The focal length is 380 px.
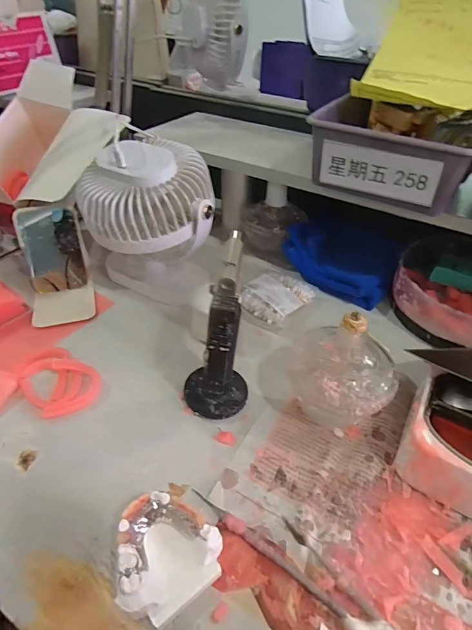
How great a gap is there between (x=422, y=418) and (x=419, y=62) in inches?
15.64

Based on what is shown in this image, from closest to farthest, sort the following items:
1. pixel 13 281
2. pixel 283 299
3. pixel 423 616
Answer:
pixel 423 616, pixel 283 299, pixel 13 281

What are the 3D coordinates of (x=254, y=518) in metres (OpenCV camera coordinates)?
(0.014, 0.153, 0.286)

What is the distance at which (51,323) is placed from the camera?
446mm

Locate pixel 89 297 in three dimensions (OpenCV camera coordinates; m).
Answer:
(-0.183, -0.021, 0.477)

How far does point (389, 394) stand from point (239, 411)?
13.2cm

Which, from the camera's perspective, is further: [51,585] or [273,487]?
[273,487]

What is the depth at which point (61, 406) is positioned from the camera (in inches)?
13.96

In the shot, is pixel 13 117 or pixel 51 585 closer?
pixel 51 585

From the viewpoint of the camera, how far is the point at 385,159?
365mm

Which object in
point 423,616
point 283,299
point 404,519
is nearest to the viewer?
point 423,616

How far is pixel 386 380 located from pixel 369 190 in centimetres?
19.4

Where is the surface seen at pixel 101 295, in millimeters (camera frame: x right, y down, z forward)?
(-170, -24, 483)

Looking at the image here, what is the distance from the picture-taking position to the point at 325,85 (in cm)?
54.8

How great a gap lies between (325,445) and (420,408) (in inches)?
3.32

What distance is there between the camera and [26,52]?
2.384 feet

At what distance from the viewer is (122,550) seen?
0.246 metres

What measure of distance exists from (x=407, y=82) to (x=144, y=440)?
0.462m

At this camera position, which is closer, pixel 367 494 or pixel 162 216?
pixel 367 494

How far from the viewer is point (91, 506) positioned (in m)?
0.293

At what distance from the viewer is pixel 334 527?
282 mm

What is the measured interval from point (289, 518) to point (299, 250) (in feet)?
1.051
